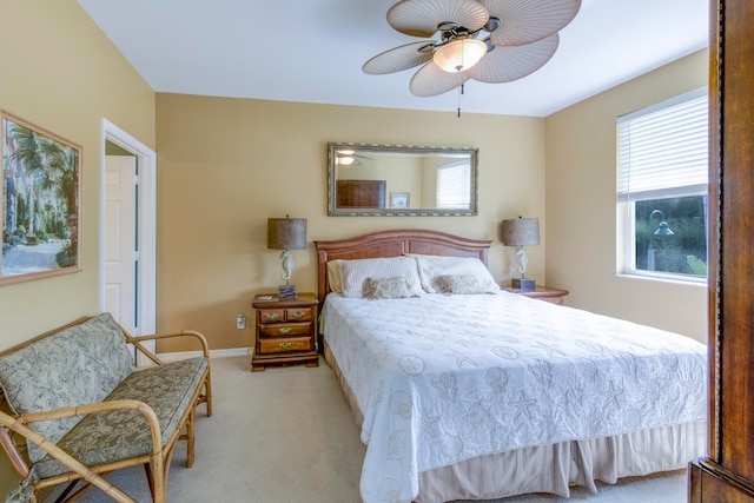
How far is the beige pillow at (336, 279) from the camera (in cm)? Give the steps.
Endpoints: (335, 259), (333, 292)
True size ~ 33.8 cm
Size in the image = sqrt((335 - 333)**2 + (292 - 259)**2) = 33 px
Focal length ~ 370 px
Depth = focal length * true size / size in the image = 370 * 33.8 / 33 = 379.0 cm
